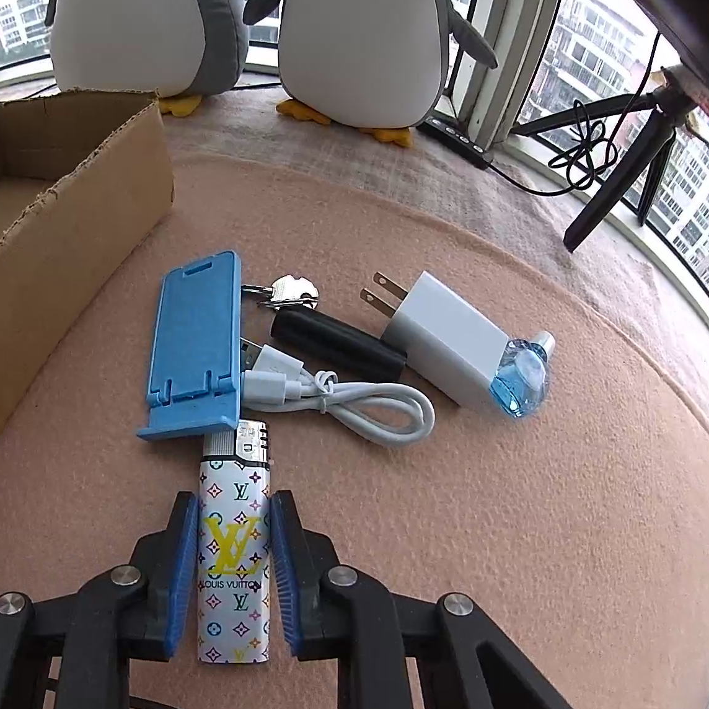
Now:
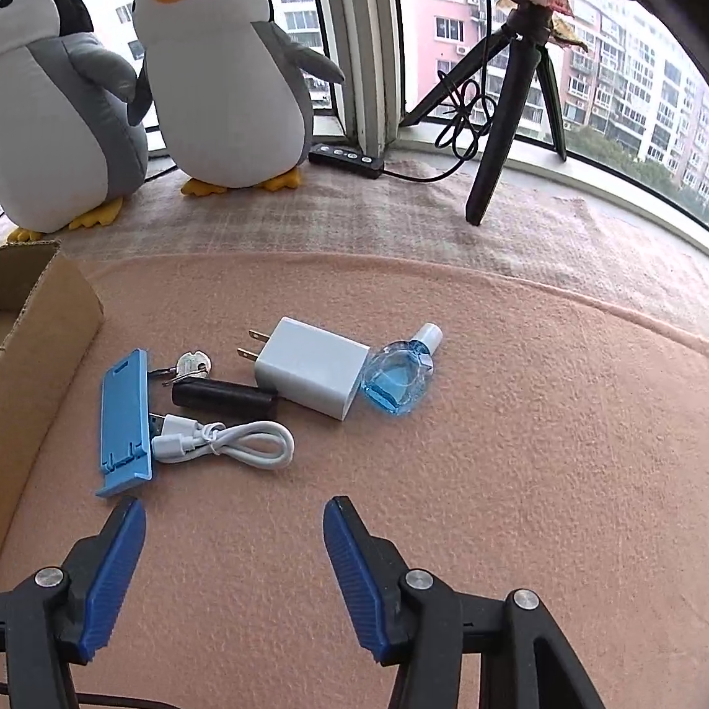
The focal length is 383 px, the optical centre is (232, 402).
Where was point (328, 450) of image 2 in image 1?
[445, 439]
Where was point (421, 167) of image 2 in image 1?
[524, 177]
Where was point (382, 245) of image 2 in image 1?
[494, 236]
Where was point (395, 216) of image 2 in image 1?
[503, 213]
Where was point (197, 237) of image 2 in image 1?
[295, 157]
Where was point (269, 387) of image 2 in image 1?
[399, 346]
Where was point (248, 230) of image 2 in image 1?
[356, 170]
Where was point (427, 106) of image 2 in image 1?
[547, 124]
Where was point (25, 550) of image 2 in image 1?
[7, 492]
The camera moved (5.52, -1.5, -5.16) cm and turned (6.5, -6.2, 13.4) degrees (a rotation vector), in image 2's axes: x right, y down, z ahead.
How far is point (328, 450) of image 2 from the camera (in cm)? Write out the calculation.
Match in image 1: (445, 439)
Lens distortion: too large to triangulate
Estimated depth ≈ 17.3 cm
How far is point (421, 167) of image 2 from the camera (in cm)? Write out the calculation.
Match in image 1: (524, 177)
Lens distortion: too large to triangulate
Estimated depth ≈ 25.7 cm
